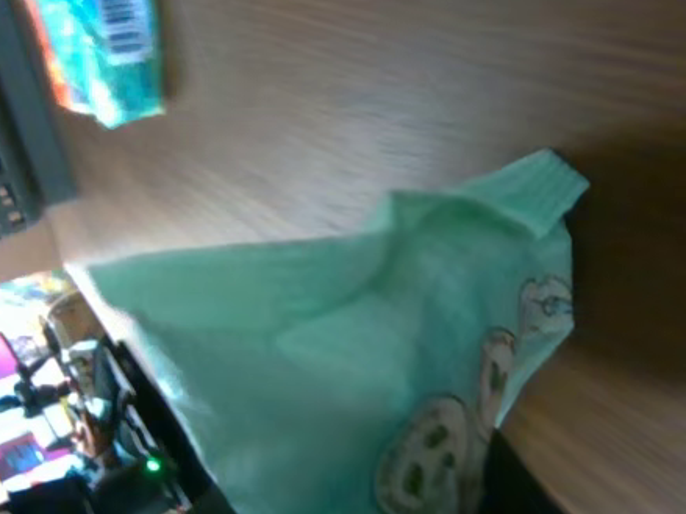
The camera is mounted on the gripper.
- Which is closer: the point at [19, 375], the point at [302, 377]? Reply in plain English.
- Of the point at [19, 375] and the point at [302, 377], the camera is closer to the point at [302, 377].
- What is the depth value of the point at [11, 110]? Reply in plain English.
- From the lens, the point at [11, 110] is about 0.446 m away.
- how far is the point at [19, 375] from the point at [163, 464] in real life
Reply in plain English.
- From the point at [163, 464] to the point at [19, 375] it is 2.205 m.
- Who is nearer to the camera, the point at [163, 464] or the point at [422, 430]? Reply in plain English.
- In the depth comparison of the point at [163, 464] and the point at [422, 430], the closer one is the point at [422, 430].
